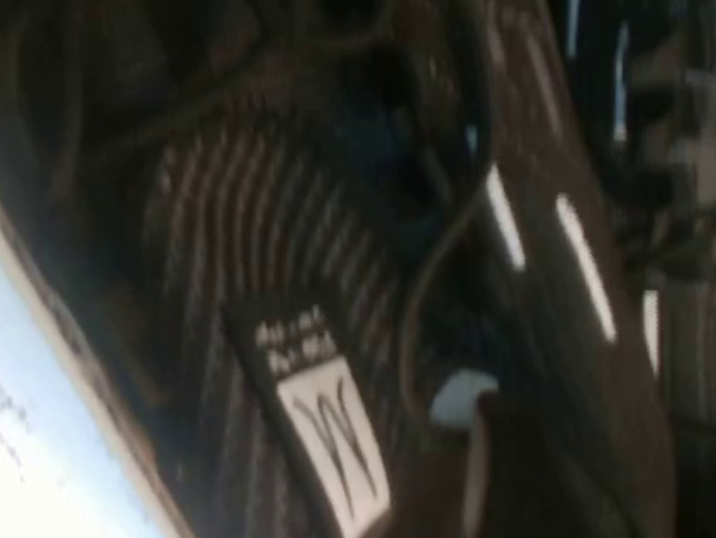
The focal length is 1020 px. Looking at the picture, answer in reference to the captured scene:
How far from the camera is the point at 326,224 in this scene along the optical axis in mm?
172

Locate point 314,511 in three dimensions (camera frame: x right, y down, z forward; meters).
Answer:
(-0.007, 0.037, 0.154)

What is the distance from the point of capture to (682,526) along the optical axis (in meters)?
0.272

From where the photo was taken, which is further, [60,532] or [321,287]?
[60,532]

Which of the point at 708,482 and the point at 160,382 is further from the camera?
the point at 708,482

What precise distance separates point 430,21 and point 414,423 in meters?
0.070

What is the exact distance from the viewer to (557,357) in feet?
0.605

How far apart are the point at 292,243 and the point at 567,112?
0.059 meters

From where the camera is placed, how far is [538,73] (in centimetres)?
18.4

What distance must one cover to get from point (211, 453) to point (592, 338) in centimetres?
7.4

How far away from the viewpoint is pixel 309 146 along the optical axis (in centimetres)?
17.0

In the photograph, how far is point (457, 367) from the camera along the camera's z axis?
0.617 feet

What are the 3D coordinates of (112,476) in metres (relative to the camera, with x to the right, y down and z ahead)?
(-0.061, 0.051, 0.250)

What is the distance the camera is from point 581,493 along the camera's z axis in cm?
9.4

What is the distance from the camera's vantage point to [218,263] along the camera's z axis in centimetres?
15.9

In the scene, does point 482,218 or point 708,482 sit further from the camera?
point 708,482

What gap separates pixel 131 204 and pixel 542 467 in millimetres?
84

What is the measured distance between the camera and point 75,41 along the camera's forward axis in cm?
15.4

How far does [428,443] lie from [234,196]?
0.060 meters

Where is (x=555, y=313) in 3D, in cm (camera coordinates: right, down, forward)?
(3.5, 0.8, 18.3)
